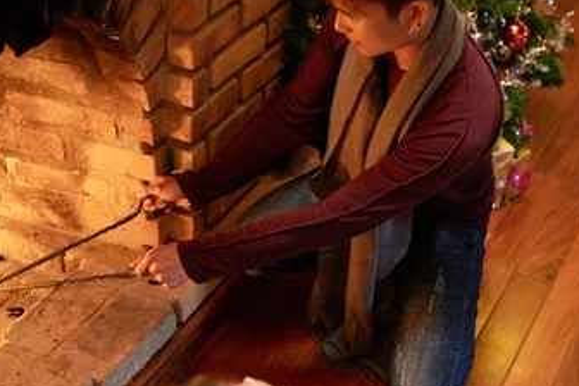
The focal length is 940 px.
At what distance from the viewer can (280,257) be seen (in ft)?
5.51

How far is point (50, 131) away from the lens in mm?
1868

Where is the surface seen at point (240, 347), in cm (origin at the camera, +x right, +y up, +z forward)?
(-10, -32, 198)

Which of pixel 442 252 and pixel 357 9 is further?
pixel 442 252

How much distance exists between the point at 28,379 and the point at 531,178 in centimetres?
148

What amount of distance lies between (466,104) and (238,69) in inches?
19.6

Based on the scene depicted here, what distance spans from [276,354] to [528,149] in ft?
3.26

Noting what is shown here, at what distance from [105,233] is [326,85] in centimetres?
56

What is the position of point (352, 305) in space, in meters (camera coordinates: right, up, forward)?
(0.13, -0.23, 1.90)

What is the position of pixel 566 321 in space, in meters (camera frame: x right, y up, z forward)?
(0.61, -0.28, 2.10)

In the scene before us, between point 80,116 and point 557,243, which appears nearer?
point 80,116

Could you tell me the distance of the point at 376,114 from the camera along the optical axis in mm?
1785

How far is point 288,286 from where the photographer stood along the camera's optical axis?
2.14 m

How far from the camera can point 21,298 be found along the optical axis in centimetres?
198

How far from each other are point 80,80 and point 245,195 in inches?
20.0

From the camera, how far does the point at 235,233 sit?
167cm

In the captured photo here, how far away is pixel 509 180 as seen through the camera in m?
2.42

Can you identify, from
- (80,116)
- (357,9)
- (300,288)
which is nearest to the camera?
(357,9)

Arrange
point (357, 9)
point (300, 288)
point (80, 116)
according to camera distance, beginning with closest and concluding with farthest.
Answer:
point (357, 9) → point (80, 116) → point (300, 288)

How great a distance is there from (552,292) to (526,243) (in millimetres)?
182

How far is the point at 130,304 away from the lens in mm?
1844

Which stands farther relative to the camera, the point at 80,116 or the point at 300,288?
the point at 300,288

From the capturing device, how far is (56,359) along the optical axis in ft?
5.63
